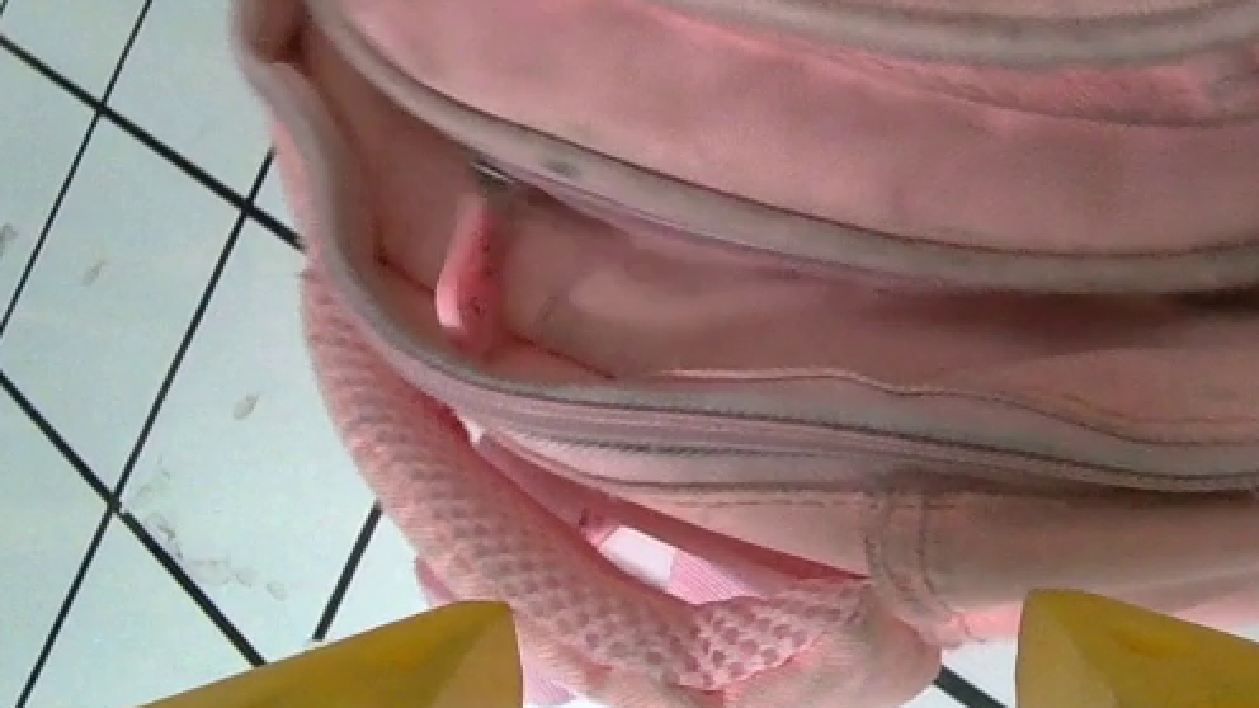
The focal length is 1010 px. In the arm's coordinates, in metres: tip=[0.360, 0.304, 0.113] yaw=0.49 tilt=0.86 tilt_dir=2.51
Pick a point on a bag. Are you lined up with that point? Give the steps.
Bag: pixel (912, 140)
Spot straight below the gripper: (901, 628)
Offset right in the image ≈ 0.008 m
Offset up in the image ≈ 0.062 m
Image right, in the arm's axes = (cos(yaw), sin(yaw)) = (cos(0.49), sin(0.49)) = (0.882, 0.471)
Image up, in the arm's axes = (-sin(yaw), cos(yaw)) = (-0.471, 0.882)
Move = offset right * image right + offset up * image up = 0.008 * (0.882, 0.471) + 0.062 * (-0.471, 0.882) = (-0.022, 0.058) m
New position = tip + move = (0.360, 0.304) + (-0.022, 0.058) = (0.338, 0.362) m
Length of the move = sqrt((-0.022)^2 + 0.058^2) = 0.062 m
Lined up (within 0.02 m)? 0.062 >= 0.02, so no
